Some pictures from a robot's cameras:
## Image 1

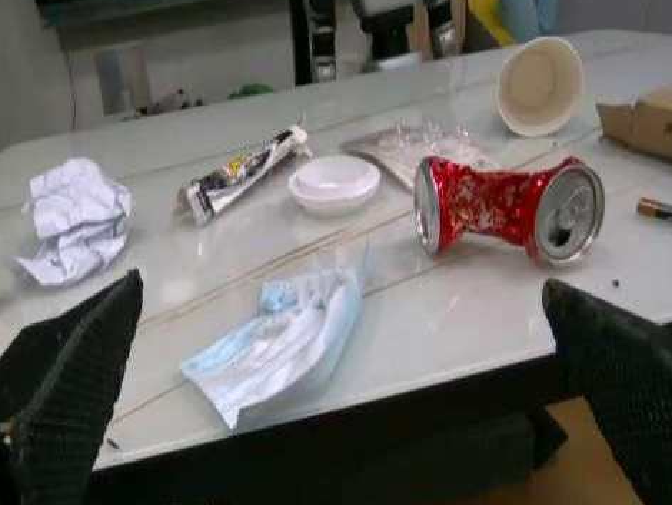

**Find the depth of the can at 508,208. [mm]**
around 366 mm

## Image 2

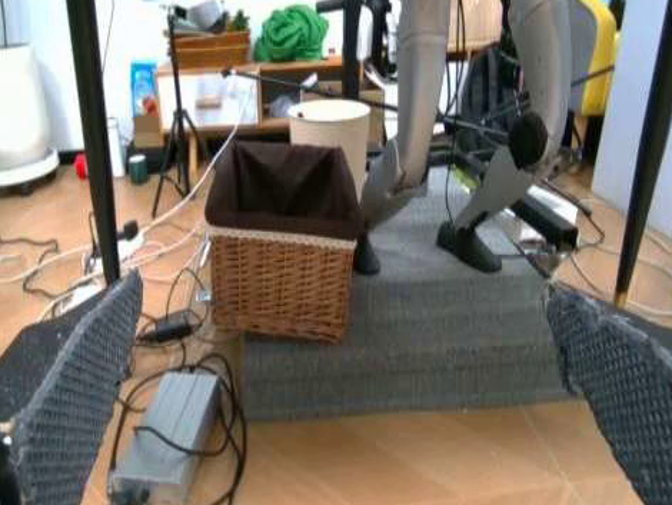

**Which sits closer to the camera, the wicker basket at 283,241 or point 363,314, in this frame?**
the wicker basket at 283,241

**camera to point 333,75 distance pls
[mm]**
around 2264 mm

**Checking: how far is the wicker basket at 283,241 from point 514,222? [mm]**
around 981 mm

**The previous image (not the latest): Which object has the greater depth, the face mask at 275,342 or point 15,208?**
point 15,208

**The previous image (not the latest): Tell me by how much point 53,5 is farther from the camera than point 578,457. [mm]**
around 827 mm

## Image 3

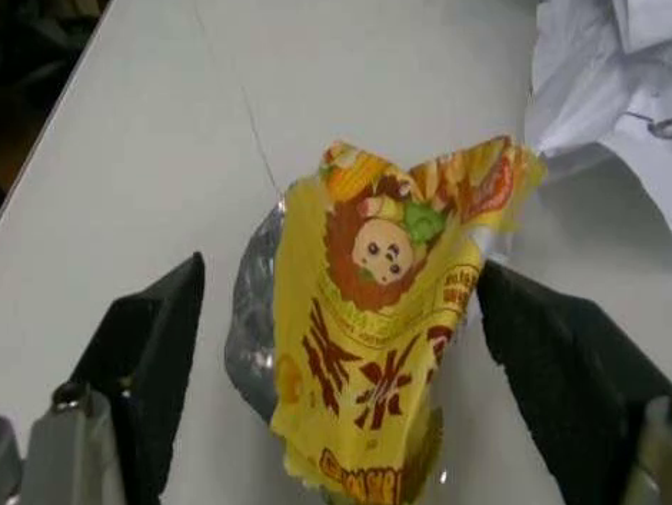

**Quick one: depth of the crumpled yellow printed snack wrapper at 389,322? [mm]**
around 114 mm

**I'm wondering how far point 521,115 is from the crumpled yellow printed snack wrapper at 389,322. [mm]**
around 99 mm

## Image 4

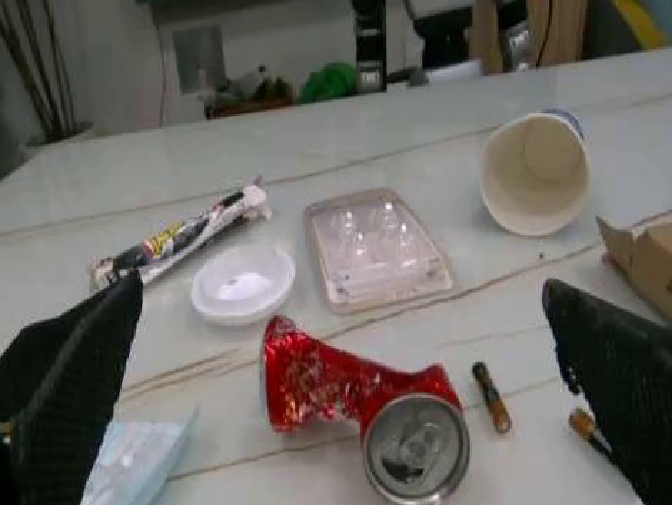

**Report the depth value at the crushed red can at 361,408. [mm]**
around 256 mm

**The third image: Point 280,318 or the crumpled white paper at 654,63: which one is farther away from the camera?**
the crumpled white paper at 654,63

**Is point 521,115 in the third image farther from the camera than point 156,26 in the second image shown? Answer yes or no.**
no

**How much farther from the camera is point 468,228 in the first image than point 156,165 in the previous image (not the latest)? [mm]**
167 mm

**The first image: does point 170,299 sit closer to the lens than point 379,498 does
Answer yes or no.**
yes

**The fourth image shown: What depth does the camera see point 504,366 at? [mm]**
around 327 mm

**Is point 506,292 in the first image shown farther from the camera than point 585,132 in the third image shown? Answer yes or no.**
yes

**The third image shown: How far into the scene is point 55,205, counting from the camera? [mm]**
around 207 mm

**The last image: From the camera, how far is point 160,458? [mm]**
around 273 mm

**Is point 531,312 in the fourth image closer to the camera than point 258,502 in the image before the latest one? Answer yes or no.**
no

